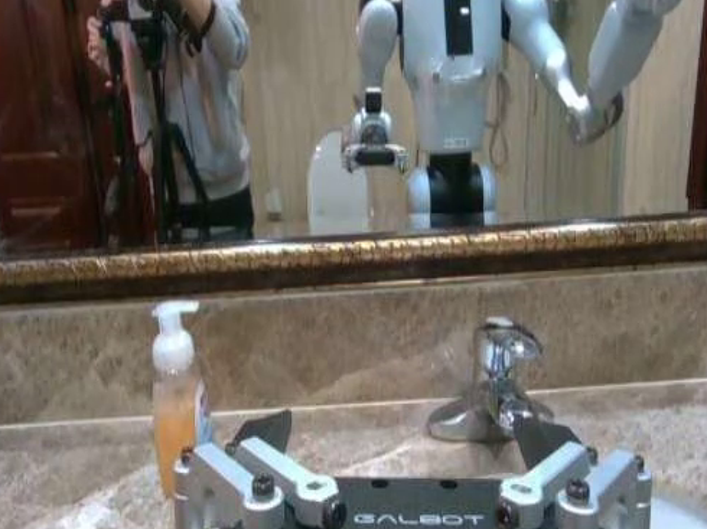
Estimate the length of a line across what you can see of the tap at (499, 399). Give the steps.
True size ≈ 12.4 cm
Opposite edges: (477, 442), (534, 336)
Size in the image = √((534 − 477)² + (442 − 336)²) = 120 px
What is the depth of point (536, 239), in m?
0.528
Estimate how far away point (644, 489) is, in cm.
13.2
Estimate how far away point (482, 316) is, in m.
0.548
